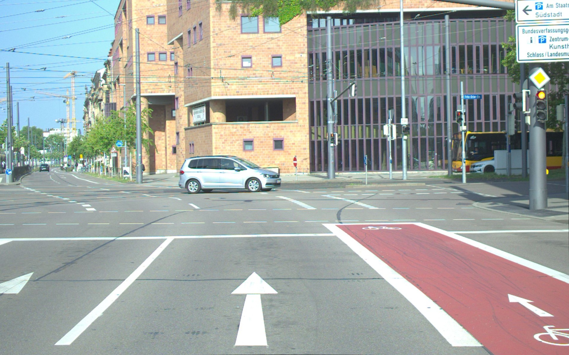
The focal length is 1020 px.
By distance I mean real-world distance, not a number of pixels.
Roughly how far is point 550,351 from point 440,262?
20.4 feet

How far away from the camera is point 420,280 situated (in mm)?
12215

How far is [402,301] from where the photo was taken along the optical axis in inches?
419

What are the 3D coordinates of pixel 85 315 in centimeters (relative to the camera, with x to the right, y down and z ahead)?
(-187, 134, 967)

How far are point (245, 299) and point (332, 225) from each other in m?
11.1

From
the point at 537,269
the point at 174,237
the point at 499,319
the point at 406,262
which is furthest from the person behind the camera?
the point at 174,237

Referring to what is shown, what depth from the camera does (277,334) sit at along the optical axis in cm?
868

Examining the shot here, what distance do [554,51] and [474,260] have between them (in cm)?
1401

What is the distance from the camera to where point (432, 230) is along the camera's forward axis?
20.2 m

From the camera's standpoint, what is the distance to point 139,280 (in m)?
12.3

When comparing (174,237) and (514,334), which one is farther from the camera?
(174,237)

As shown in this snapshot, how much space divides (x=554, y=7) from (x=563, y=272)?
608 inches

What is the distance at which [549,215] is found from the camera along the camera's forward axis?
24.8m

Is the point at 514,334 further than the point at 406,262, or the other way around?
the point at 406,262

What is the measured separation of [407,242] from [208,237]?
3787 mm

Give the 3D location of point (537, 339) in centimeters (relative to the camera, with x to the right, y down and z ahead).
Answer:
(210, 135, 836)

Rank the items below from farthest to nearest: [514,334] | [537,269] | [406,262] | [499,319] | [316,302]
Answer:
[406,262]
[537,269]
[316,302]
[499,319]
[514,334]

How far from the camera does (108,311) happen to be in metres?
9.88

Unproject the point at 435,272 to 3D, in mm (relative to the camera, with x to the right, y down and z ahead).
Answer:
(1954, 1252, 12946)

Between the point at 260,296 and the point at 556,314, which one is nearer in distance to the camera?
the point at 556,314

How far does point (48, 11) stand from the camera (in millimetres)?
34717

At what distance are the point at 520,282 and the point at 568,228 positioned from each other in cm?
890

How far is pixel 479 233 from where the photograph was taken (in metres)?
19.1
